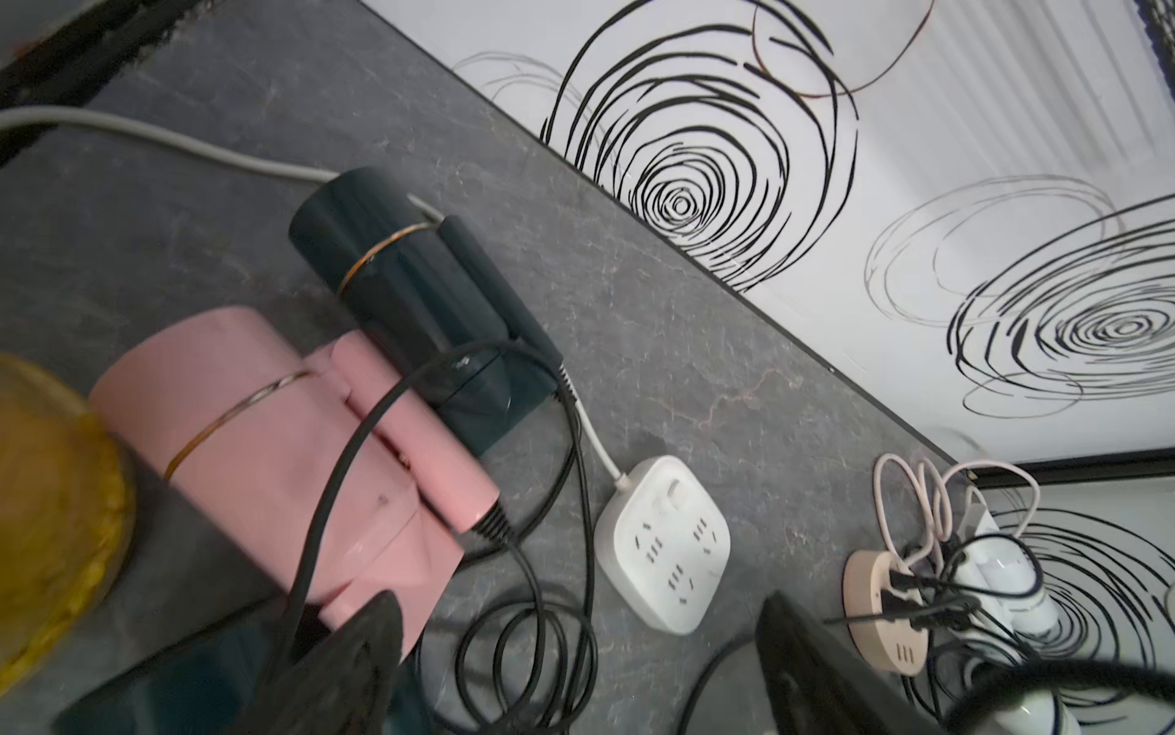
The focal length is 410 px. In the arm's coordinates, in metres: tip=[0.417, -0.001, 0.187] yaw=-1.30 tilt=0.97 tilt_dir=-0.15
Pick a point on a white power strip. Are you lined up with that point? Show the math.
White power strip: pixel (663, 537)
Spot straight below the gripper: (438, 574)
Error right in the picture ≈ 0.160 m
Error up in the picture ≈ 0.019 m
Picture right, in the arm's axes = (cos(yaw), sin(yaw)) = (cos(-1.30), sin(-1.30)) = (0.267, -0.964)
Picture up, in the arm's axes = (-sin(yaw), cos(yaw)) = (0.964, 0.267)
Move = error right × picture right + error up × picture up = 0.160 × (0.267, -0.964) + 0.019 × (0.964, 0.267) = (0.061, -0.149) m
New position = tip + move = (0.417, -0.001) + (0.061, -0.149) = (0.478, -0.150) m
Length of the move = √(0.061² + (-0.149)²) = 0.161 m
Lined up (within 0.02 m)? 0.161 ≥ 0.02, so no
